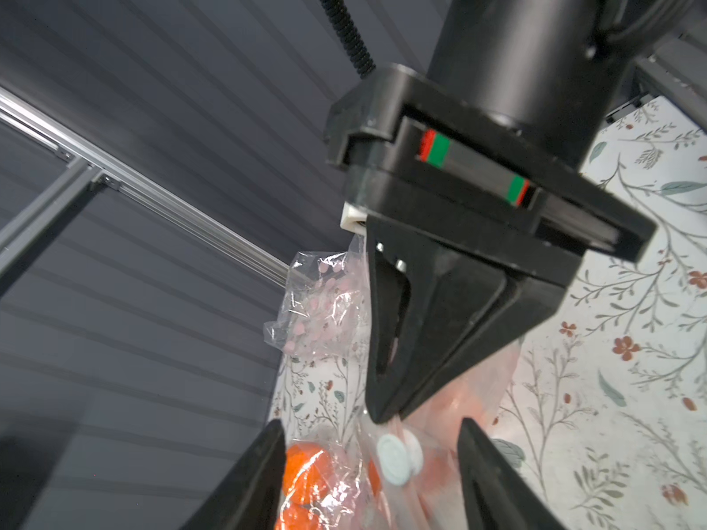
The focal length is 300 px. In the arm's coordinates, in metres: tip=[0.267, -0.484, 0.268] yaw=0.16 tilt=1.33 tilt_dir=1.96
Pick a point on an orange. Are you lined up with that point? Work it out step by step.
Orange: at (308, 460)
Spot straight below the gripper: (409, 447)
Gap right in the picture ≈ -0.275 m
Gap up in the picture ≈ 0.065 m (measured parallel to the ground, though from here the point appears below the landing spot)
Picture right, in the arm's axes = (cos(yaw), sin(yaw)) = (cos(0.16), sin(0.16)) = (0.987, 0.159)
Picture up, in the arm's axes = (-sin(yaw), cos(yaw)) = (-0.159, 0.987)
Move = gap right · picture right + gap up · picture up = -0.275 · (0.987, 0.159) + 0.065 · (-0.159, 0.987) = (-0.282, 0.020) m
Goal = tip + move = (0.267, -0.484) + (-0.282, 0.020) = (-0.015, -0.464) m
Length of the move = √((-0.282)² + 0.020²) = 0.283 m
Lined up (within 0.02 m)? 0.283 ≥ 0.02, so no
